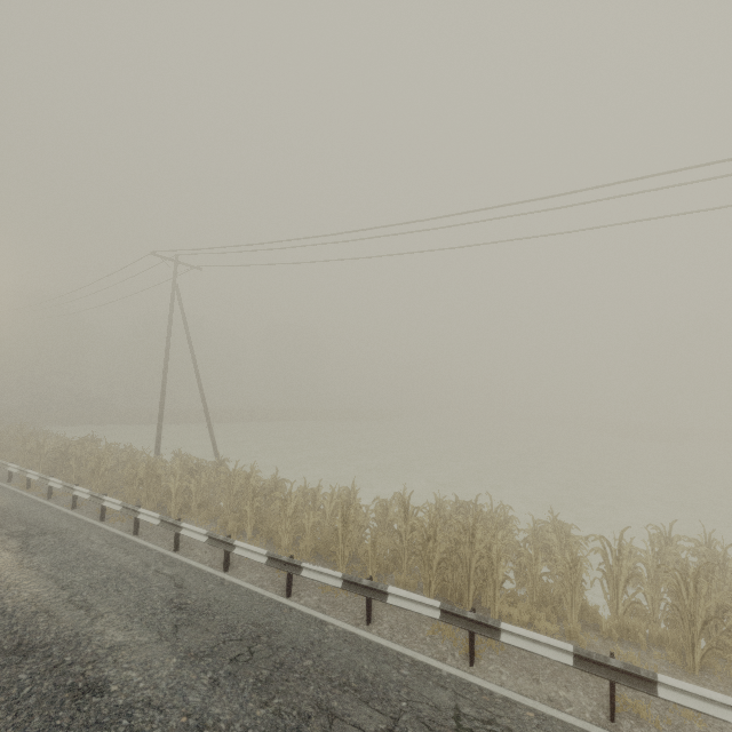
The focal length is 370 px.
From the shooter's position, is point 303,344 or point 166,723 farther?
point 303,344

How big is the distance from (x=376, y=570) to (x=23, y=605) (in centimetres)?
703

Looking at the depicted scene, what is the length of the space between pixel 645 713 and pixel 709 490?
25.0 metres

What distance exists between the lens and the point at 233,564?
31.3 ft

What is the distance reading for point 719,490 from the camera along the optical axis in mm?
23094

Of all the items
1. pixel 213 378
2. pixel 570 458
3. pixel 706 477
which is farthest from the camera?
pixel 213 378

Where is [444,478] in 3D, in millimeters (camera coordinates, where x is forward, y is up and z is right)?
(23234, -7152, 4974)

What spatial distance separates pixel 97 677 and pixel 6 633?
7.73ft

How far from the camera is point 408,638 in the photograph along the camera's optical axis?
22.6ft

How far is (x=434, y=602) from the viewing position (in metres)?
6.46

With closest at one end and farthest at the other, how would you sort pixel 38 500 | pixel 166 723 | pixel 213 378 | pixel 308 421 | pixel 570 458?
pixel 166 723, pixel 38 500, pixel 570 458, pixel 308 421, pixel 213 378

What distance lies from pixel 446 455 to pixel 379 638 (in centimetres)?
2616

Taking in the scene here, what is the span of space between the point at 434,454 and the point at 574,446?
18.2 m

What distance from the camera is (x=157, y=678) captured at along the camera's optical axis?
5.42 metres

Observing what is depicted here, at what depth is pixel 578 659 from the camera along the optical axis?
5.40 meters

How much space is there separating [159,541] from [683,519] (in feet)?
70.6

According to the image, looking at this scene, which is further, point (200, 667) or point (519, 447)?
point (519, 447)

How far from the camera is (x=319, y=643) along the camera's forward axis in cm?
642

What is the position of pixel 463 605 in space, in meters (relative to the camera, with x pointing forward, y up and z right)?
(8.05, -5.27, 2.15)

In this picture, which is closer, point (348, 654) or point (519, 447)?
point (348, 654)
